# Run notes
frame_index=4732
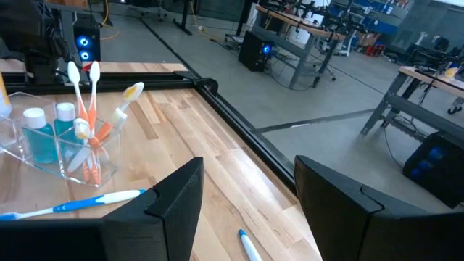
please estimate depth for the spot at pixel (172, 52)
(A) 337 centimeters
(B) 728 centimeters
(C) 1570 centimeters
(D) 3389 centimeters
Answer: (A)
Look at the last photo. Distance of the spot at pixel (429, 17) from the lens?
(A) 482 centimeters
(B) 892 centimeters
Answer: (A)
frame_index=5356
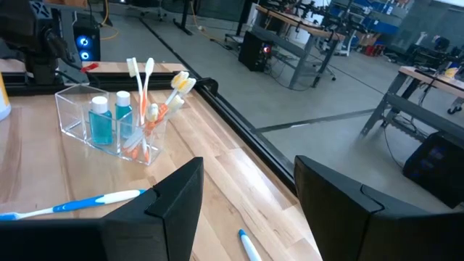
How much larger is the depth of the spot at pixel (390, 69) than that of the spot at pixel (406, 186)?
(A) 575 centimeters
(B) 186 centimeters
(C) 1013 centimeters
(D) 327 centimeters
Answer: (D)
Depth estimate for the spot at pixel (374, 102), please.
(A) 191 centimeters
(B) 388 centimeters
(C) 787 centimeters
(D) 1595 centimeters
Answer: (B)
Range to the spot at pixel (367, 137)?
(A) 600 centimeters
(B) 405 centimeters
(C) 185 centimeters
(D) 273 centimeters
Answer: (D)
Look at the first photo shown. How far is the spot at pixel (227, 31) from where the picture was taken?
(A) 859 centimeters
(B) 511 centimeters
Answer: (B)
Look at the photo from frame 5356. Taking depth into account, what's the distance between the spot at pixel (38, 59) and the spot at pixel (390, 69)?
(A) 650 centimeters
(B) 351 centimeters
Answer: (A)
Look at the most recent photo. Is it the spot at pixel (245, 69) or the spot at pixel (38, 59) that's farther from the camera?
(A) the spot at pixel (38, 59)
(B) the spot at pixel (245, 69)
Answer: (B)
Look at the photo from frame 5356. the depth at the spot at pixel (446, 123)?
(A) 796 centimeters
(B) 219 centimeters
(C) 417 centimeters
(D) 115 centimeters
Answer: (B)
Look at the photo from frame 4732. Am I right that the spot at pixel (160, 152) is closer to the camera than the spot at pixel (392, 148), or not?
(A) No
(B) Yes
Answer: (B)
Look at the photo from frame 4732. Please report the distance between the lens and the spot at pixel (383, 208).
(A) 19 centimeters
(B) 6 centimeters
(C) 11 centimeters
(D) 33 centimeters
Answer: (B)
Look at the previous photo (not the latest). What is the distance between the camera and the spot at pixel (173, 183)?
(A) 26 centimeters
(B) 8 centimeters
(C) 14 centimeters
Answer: (B)
